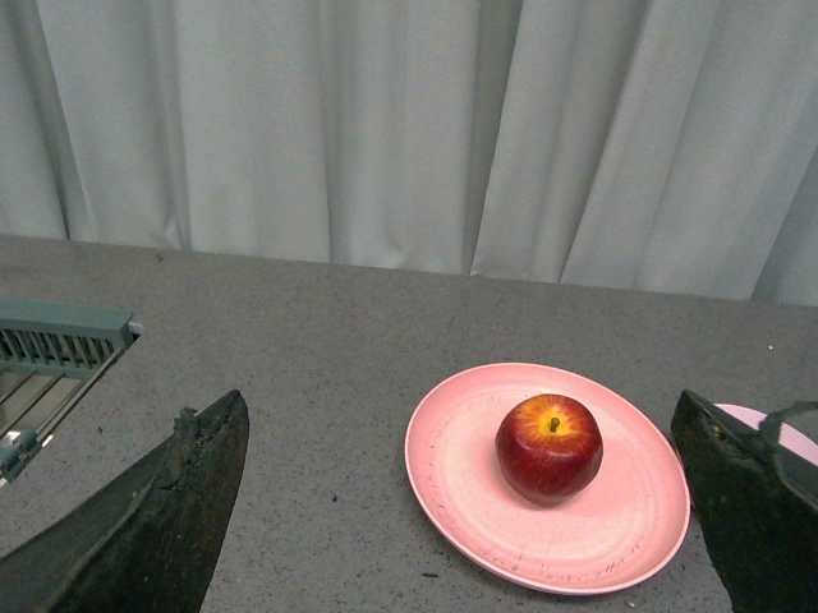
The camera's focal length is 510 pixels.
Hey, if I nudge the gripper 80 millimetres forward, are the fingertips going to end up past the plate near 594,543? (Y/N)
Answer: N
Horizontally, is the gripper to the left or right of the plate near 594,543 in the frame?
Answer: Left
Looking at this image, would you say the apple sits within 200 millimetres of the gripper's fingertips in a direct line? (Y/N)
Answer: N
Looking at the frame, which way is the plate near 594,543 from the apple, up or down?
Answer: Down
